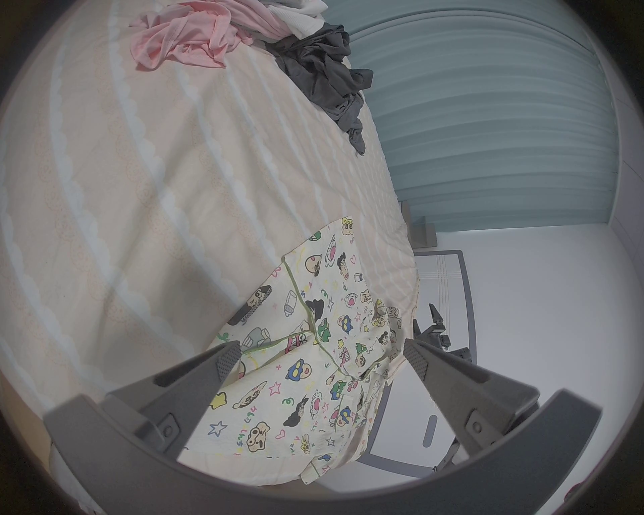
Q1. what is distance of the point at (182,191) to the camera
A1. Roughly 13.3cm

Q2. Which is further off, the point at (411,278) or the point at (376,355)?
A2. The point at (411,278)

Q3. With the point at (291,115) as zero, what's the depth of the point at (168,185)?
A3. Roughly -14.8cm

